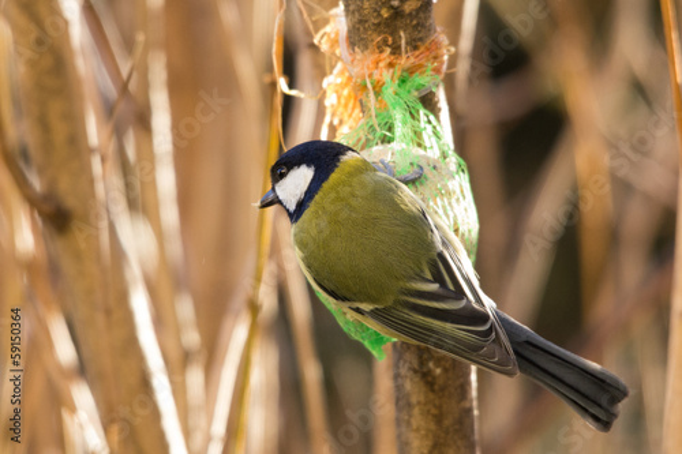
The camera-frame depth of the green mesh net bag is 36 cm.
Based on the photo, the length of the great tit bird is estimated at 13 cm.
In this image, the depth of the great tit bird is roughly 36 cm.
